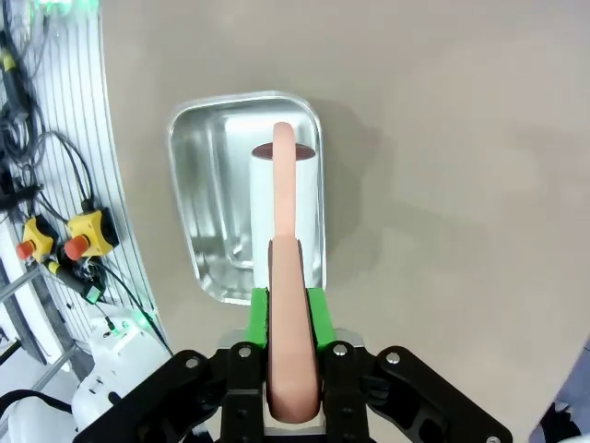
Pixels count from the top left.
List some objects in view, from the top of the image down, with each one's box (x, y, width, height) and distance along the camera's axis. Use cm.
1. silver metal tray: [169, 91, 157, 214]; 30.8 cm
2. white cup: [250, 143, 68, 145]; 20.1 cm

